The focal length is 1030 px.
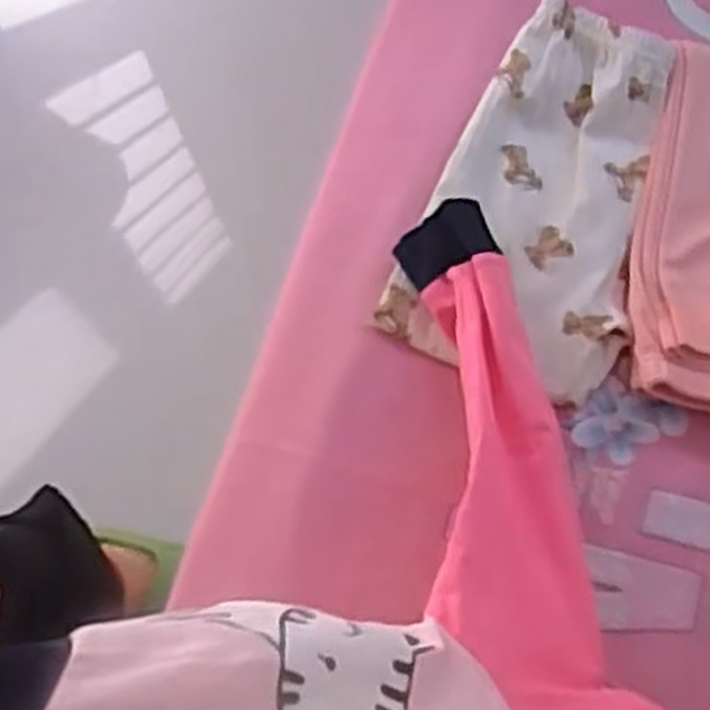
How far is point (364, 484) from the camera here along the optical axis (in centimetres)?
65.5

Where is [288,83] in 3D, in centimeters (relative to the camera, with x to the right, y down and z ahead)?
(-12.9, -52.2, 195.9)

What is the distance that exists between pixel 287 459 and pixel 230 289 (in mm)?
1952

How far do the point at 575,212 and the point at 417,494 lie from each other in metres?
0.21

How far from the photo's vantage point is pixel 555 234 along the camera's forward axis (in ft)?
2.22

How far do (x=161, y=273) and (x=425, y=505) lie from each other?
1767mm

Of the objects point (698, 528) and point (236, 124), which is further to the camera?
point (236, 124)

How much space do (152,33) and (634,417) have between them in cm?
139.0

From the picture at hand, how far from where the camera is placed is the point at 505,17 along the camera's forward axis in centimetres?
75.7

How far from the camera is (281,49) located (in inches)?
72.42

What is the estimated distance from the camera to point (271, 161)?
2.23m

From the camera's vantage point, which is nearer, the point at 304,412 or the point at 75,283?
the point at 304,412

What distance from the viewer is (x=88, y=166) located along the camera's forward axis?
180.0 centimetres

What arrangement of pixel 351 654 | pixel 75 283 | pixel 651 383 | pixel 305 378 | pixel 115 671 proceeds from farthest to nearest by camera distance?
1. pixel 75 283
2. pixel 305 378
3. pixel 651 383
4. pixel 351 654
5. pixel 115 671

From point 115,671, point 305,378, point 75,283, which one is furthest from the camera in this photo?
point 75,283

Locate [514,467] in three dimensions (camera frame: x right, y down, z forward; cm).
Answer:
(9.5, 6.5, 61.8)

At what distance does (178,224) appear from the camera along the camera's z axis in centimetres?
230.7

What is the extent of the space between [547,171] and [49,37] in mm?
1078

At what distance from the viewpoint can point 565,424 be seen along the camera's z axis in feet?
2.13

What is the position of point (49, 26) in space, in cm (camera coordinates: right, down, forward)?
(-44.8, -48.2, 151.6)

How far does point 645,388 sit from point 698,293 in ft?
0.26

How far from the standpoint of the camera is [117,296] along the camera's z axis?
81.16 inches

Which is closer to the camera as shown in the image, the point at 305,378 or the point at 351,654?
the point at 351,654
